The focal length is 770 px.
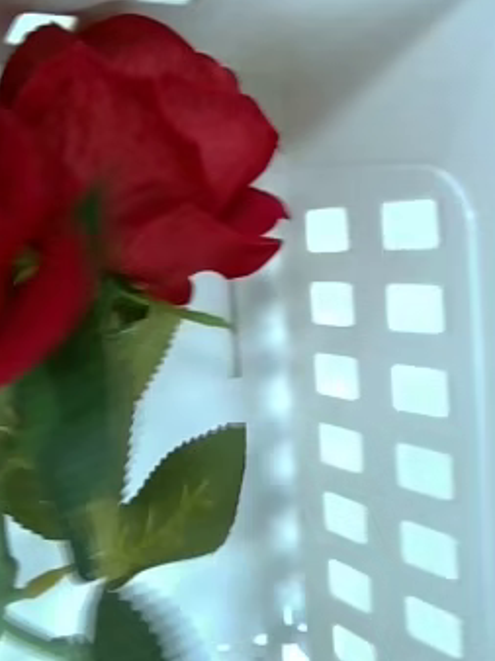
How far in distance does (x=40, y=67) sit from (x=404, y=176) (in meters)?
0.11

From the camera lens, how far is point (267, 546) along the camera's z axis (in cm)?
27.9

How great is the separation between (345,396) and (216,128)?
0.11 m

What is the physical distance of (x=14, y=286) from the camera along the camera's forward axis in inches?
6.12

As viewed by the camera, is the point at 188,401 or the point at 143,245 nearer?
the point at 143,245

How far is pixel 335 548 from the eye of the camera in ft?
0.90

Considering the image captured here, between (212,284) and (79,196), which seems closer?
(79,196)

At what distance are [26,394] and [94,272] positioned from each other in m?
0.03

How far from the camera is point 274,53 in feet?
0.75

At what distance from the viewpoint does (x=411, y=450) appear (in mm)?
234

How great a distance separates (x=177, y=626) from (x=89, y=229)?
158 mm

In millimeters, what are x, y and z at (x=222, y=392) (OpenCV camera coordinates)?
(-9, 21, 267)

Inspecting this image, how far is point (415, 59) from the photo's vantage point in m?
0.21

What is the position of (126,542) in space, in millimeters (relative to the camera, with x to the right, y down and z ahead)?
(-31, 54, 198)

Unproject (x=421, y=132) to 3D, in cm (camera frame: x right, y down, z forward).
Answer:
(4.9, -5.6, 21.2)

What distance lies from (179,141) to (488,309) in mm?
92

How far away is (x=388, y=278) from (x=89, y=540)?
0.11 m

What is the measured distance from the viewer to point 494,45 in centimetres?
18.8

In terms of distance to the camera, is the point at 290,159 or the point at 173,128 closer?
the point at 173,128

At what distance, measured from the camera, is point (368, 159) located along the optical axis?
232mm

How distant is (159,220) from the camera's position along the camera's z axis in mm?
175
